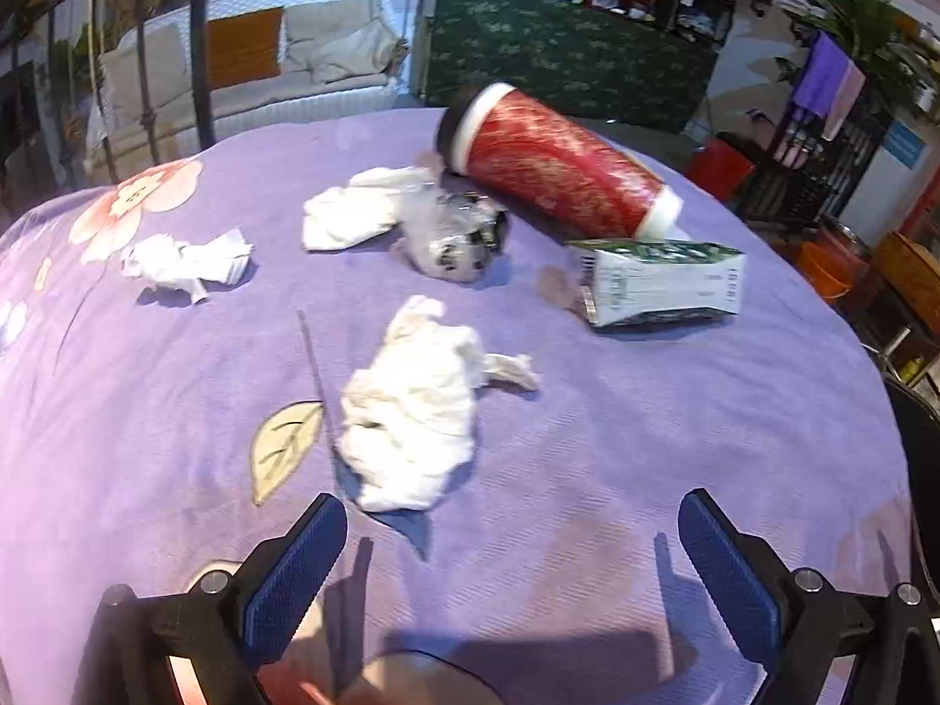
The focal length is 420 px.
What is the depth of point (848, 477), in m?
0.185
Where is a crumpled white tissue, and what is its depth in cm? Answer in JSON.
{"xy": [415, 415], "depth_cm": 15.3}
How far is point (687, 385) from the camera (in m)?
0.212
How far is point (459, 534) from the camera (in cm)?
14.6
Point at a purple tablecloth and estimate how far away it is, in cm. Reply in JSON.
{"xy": [648, 439], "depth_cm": 18.6}
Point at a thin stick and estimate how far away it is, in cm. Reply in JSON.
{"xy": [315, 365], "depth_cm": 18.5}
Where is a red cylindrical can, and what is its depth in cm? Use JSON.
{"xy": [560, 165], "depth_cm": 25.9}
